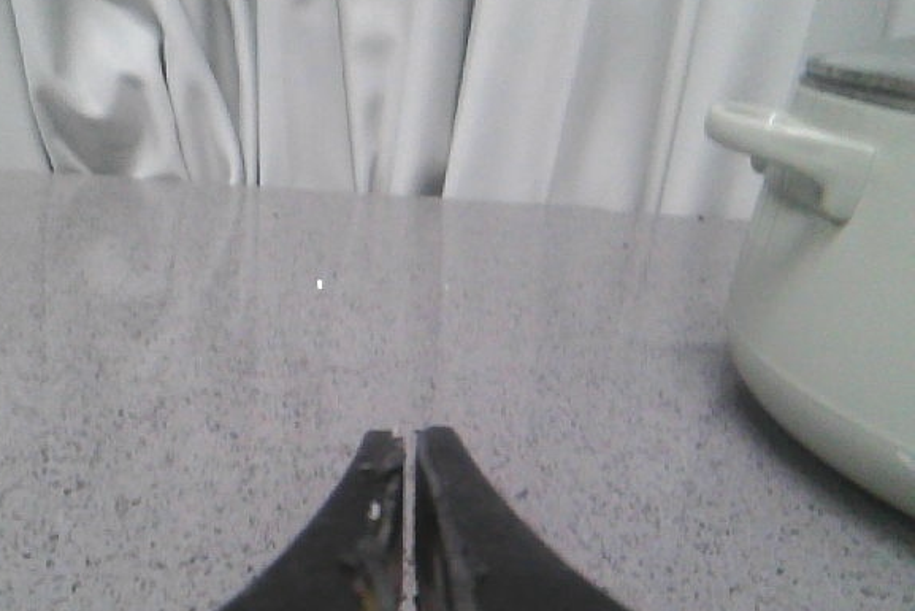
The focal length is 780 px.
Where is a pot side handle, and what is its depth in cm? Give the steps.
Position in the image: (836, 161)
Endpoints: (706, 128), (863, 187)
Size in the image = sqrt((863 - 706)**2 + (187 - 128)**2) = 168 px
Actual size ~ 5.7 cm
Depth = focal length * actual size / size in the image = 780 * 5.7 / 168 = 26.5 cm
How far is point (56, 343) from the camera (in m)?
0.355
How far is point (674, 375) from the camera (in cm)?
37.7
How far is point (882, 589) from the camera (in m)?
0.247
